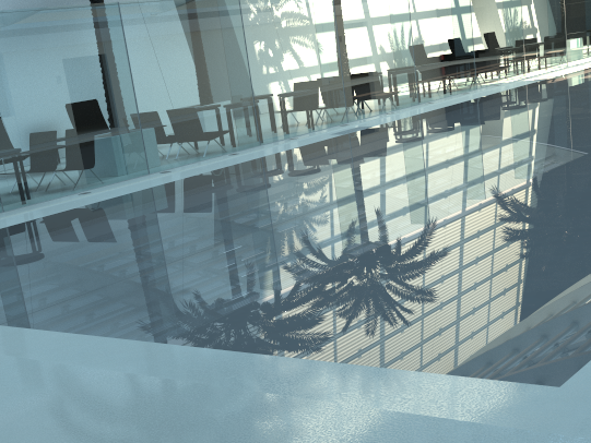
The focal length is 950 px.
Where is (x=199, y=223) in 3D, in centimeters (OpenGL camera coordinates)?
(-104, -3, -1033)

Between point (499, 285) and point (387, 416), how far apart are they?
90.3 inches

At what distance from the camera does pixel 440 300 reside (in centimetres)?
603

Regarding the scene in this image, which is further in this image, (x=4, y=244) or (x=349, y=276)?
(x=4, y=244)

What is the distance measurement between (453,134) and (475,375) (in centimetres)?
1106

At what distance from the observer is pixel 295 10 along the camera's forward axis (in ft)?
60.6

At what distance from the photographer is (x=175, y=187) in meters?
13.8

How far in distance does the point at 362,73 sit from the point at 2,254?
11.6m

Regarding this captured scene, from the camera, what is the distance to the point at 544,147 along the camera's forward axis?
12.4 m

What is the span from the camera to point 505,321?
542 centimetres

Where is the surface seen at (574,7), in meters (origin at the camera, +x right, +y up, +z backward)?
(8.08, 6.15, -28.82)

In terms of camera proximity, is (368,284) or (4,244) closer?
(368,284)

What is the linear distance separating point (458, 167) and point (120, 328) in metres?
6.34

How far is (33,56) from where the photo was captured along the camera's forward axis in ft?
45.1

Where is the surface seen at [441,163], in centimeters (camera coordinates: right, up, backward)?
(186, 72, -1232)

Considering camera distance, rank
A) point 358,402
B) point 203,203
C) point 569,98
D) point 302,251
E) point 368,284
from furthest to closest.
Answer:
point 569,98, point 203,203, point 302,251, point 368,284, point 358,402

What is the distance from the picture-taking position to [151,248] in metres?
9.25

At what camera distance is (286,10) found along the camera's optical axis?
18.3 m

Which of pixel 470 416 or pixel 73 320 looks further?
pixel 73 320

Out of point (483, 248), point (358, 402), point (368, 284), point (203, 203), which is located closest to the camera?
point (358, 402)

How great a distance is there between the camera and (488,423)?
3.96 meters

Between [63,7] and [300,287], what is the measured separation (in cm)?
882

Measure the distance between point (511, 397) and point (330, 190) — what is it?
23.7 feet
